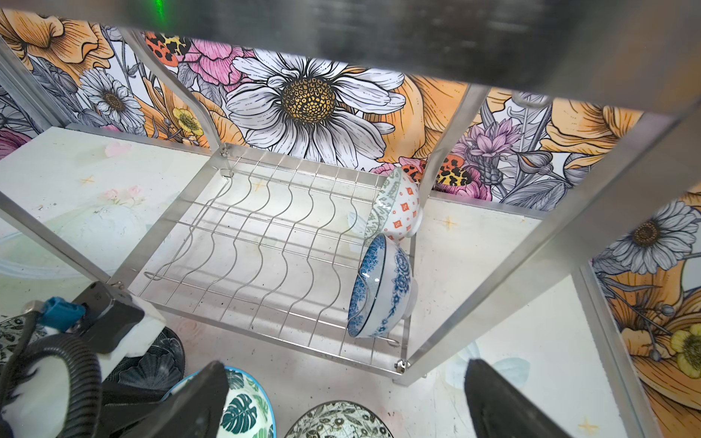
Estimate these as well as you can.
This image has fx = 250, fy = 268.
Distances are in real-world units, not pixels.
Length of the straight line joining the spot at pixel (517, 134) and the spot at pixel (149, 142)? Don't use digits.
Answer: seven hundred sixty-six millimetres
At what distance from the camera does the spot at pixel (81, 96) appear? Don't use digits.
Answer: five hundred fifty-eight millimetres
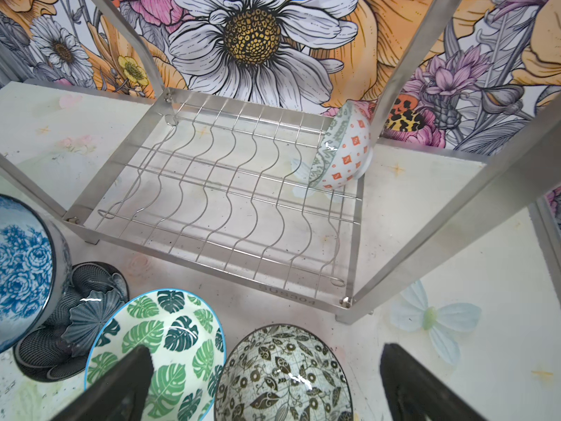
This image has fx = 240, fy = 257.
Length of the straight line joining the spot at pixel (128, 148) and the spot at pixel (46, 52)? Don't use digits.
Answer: four hundred sixteen millimetres
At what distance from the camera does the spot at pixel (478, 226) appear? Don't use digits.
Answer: one hundred eighteen millimetres
